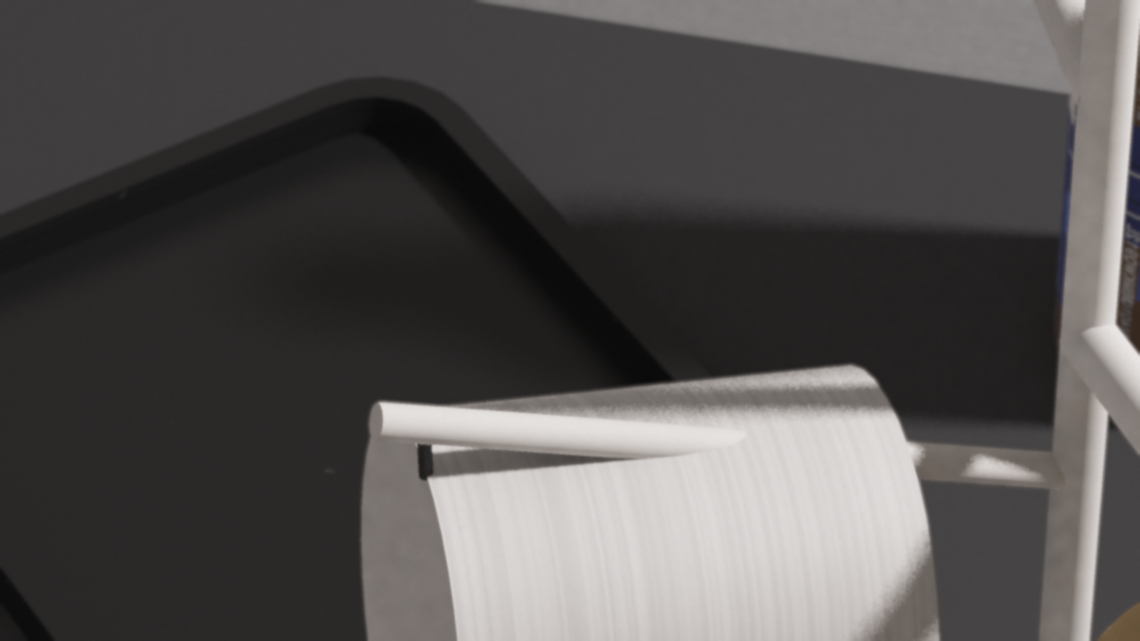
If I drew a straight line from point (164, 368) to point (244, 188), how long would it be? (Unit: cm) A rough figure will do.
Approximately 7 cm.
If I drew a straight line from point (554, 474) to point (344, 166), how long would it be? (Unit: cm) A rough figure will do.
Approximately 43 cm.
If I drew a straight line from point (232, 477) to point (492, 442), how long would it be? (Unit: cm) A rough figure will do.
Approximately 36 cm.
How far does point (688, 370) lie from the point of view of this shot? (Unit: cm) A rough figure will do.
Roughly 120 cm.
